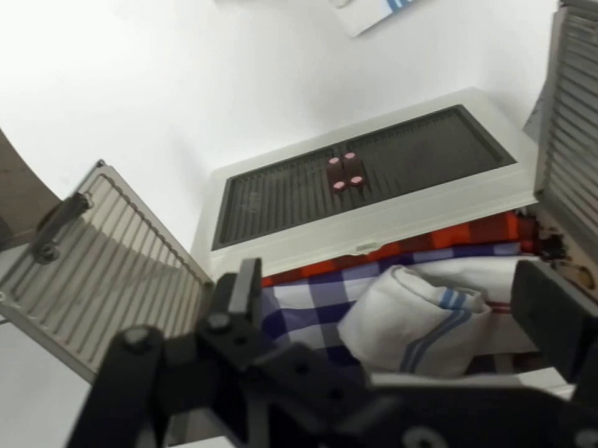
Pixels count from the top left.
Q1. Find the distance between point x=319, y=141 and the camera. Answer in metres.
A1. 0.75 metres.

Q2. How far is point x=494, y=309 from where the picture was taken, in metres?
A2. 0.52 metres.

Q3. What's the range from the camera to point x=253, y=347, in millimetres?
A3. 106 millimetres.

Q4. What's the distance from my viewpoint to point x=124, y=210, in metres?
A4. 0.46 metres.

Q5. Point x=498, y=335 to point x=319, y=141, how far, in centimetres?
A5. 40 centimetres.

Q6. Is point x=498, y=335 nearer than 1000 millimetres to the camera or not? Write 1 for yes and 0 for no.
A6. 1

